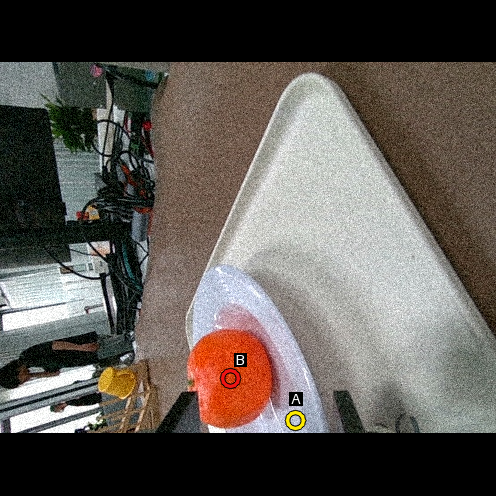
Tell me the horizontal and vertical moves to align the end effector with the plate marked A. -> Move the gripper 1.6 cm to the right and 4.8 cm down.
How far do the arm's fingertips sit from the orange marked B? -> The orange marked B is 7.3 cm away.
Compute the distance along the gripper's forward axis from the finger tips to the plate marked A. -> 7.1 cm ahead.
